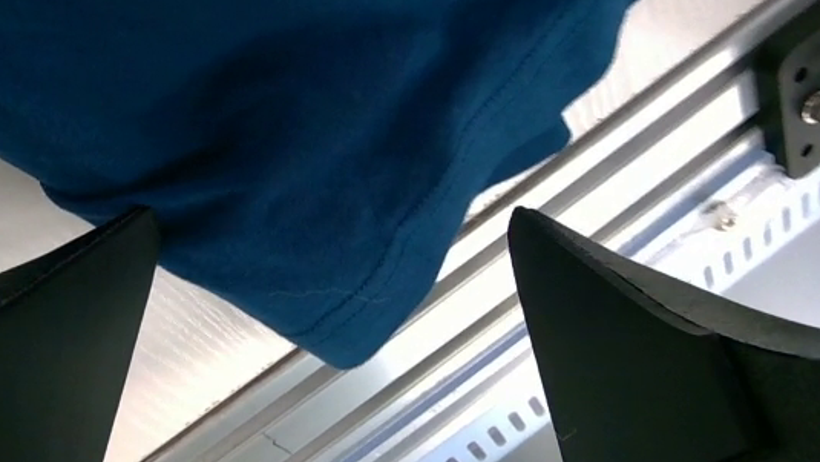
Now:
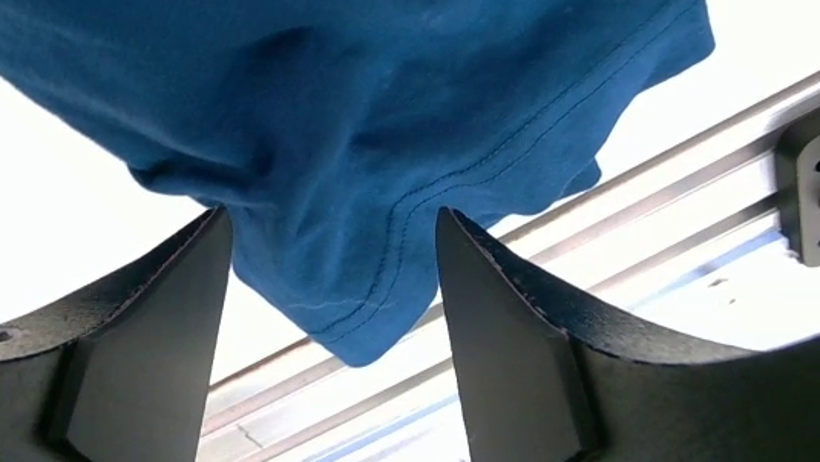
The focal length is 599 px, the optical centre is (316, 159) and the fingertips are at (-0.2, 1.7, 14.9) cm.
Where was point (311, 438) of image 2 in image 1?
[339, 436]
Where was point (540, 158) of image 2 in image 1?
[543, 90]
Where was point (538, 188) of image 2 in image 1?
[544, 121]
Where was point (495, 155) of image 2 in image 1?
[499, 95]
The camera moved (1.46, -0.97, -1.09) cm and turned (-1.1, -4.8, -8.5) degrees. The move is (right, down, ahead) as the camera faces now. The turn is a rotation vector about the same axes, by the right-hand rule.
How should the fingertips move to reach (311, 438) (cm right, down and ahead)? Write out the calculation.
In image 1: (339, 436)
Lens distortion: small
Without the rotation = (339, 436) rotated by (1.1, 4.8, 8.5) degrees = (349, 427)
Disparity in x = 349 - 311 = 38 px
Pixels from centre = 349 - 316 = 33 px
Depth = (focal length * move right - pixels from centre * move ahead) / disparity = (599 * 1.46 - 33 * (-1.09)) / 38 = (874.54 - (-35.97)) / 38 = 910.51 / 38 = 24.0 cm
Right of the camera = (x - centre x) * depth / focal length = (311 - 316) * 24.0 / 599 = -0.2 cm
Down from the camera = (y - centre y) * depth / focal length = (438 - 159) * 24.0 / 599 = 11.2 cm
Offset = (right, down, depth) - fingertips = (-0.2, 11.2, 24.0) - (-0.2, 1.7, 14.9) = (0.0, 9.5, 9.1) cm
Between the fingers? no
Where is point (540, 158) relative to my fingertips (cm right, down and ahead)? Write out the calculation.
In image 1: (543, 90)
Lens distortion: small
Without the rotation = (543, 90) rotated by (1.1, 4.8, 8.5) degrees = (612, 115)
Disparity in x = 612 - 540 = 72 px
Pixels from centre = 612 - 316 = 296 px
Depth = (focal length * move right - pixels from centre * move ahead) / disparity = (599 * 1.46 - 296 * (-1.09)) / 72 = (874.54 - (-322.64)) / 72 = 1197.18 / 72 = 16.6 cm
Right of the camera ~ 6.4 cm
Down from the camera ~ 0.0 cm
Offset = (right, down, depth) - fingertips = (6.4, 0.0, 16.6) - (-0.2, 1.7, 14.9) = (6.6, -1.7, 1.7) cm
Between the fingers? no
